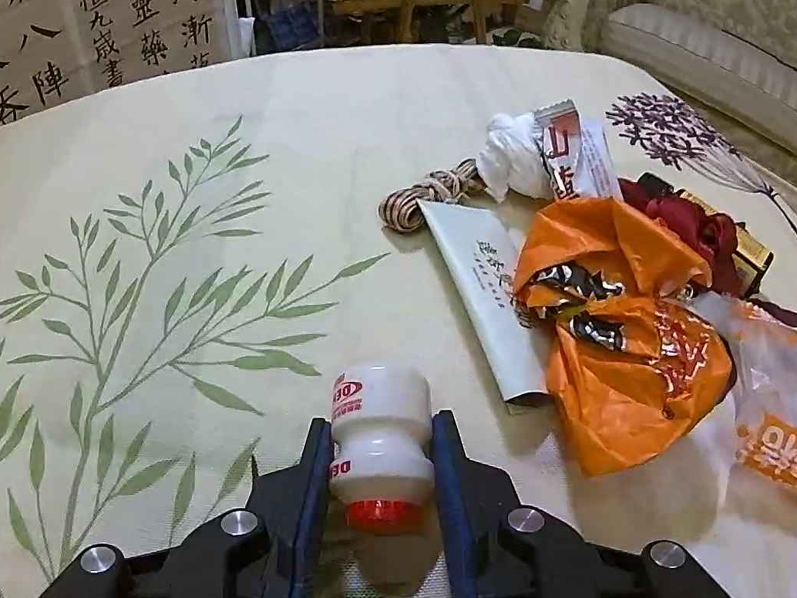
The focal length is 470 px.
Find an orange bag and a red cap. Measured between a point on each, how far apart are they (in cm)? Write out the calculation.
Orange bag: at (637, 369), depth ≈ 10.5 cm
Red cap: at (368, 516), depth ≈ 10.1 cm
Gap in the image plane ≈ 7.4 cm
Depth gap = 10.5 - 10.1 = 0.4 cm
Distance = √(gap in the image plane² + depth gap²) = √(7.4² + 0.4²) = 7.4 cm
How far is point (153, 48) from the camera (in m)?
0.729
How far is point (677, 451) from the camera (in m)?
0.120
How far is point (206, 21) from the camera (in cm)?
77.5
